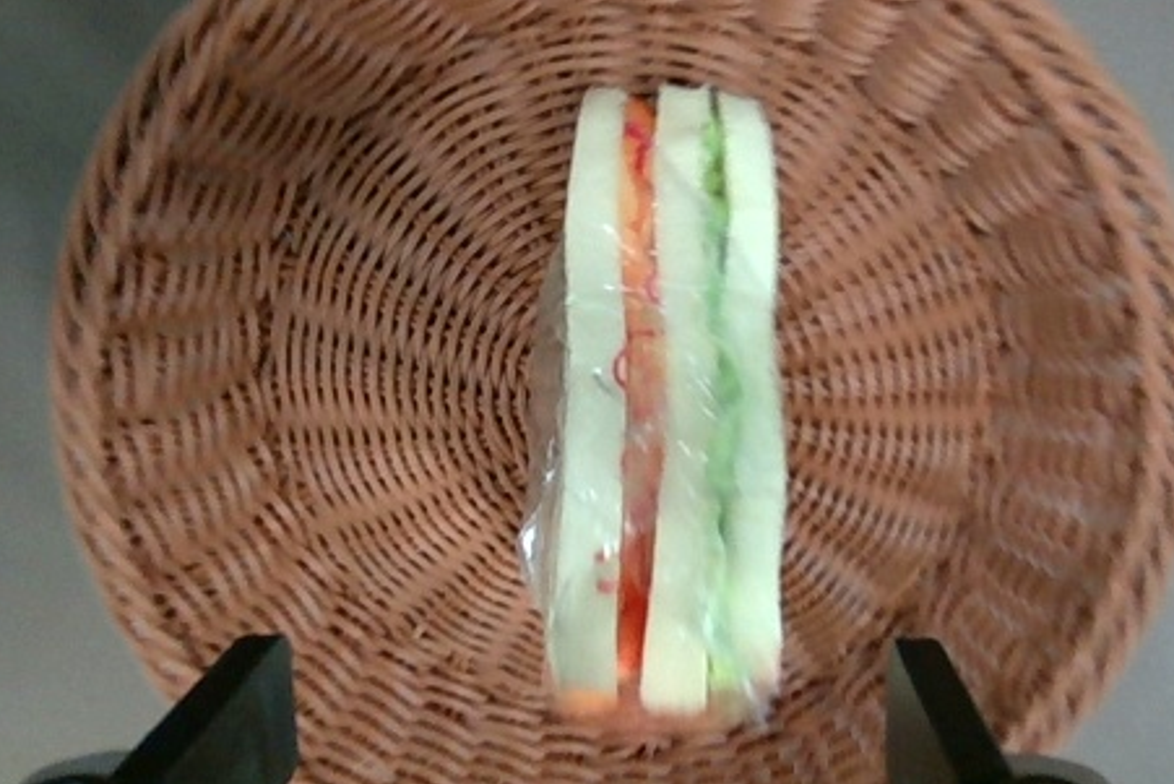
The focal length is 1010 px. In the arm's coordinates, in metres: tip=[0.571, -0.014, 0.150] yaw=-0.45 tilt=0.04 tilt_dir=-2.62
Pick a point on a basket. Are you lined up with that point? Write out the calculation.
Basket: pixel (305, 342)
Going straight down, the gripper lands at: (625, 501)
Offset right in the picture ≈ -0.098 m
Offset up in the picture ≈ 0.023 m
Picture right, in the arm's axes = (cos(yaw), sin(yaw)) = (cos(-0.45), sin(-0.45)) = (0.900, -0.435)
Picture up, in the arm's axes = (-sin(yaw), cos(yaw)) = (0.435, 0.900)
Move = offset right × picture right + offset up × picture up = -0.098 × (0.900, -0.435) + 0.023 × (0.435, 0.900) = (-0.078, 0.063) m
Goal = tip + move = (0.571, -0.014) + (-0.078, 0.063) = (0.493, 0.049) m
Length of the move = √((-0.078)² + 0.063²) = 0.100 m
Lined up (within 0.02 m)? 0.100 ≥ 0.02, so no
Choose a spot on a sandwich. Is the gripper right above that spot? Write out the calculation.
Sandwich: pixel (659, 446)
Going straight down, the gripper lands at: (625, 501)
Offset right in the picture ≈ 0.008 m
Offset up in the picture ≈ 0.012 m
Picture right, in the arm's axes = (cos(yaw), sin(yaw)) = (cos(-0.45), sin(-0.45)) = (0.900, -0.435)
Picture up, in the arm's axes = (-sin(yaw), cos(yaw)) = (0.435, 0.900)
Move = offset right × picture right + offset up × picture up = 0.008 × (0.900, -0.435) + 0.012 × (0.435, 0.900) = (0.012, 0.007) m
Goal = tip + move = (0.571, -0.014) + (0.012, 0.007) = (0.583, -0.007) m
Length of the move = √(0.012² + 0.007²) = 0.014 m
Lined up (within 0.02 m)? 0.014 < 0.02, so yes
